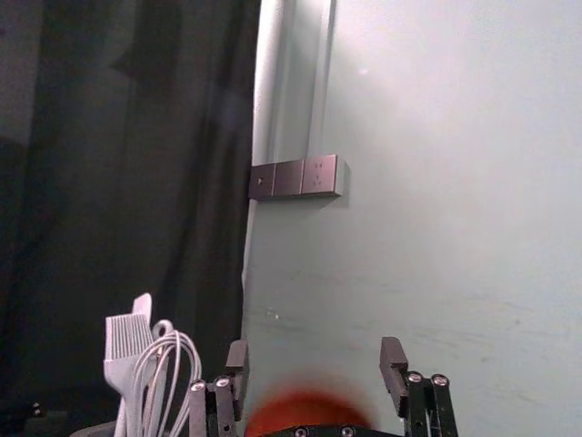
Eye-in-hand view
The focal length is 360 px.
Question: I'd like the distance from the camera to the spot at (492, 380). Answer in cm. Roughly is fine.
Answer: 58

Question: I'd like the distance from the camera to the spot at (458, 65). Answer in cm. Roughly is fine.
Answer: 70

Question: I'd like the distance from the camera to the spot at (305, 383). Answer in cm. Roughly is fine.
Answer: 79

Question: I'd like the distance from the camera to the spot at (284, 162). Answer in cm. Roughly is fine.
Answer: 88

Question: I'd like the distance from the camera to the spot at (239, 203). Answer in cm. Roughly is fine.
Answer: 93

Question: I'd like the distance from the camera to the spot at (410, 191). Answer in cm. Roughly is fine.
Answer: 72

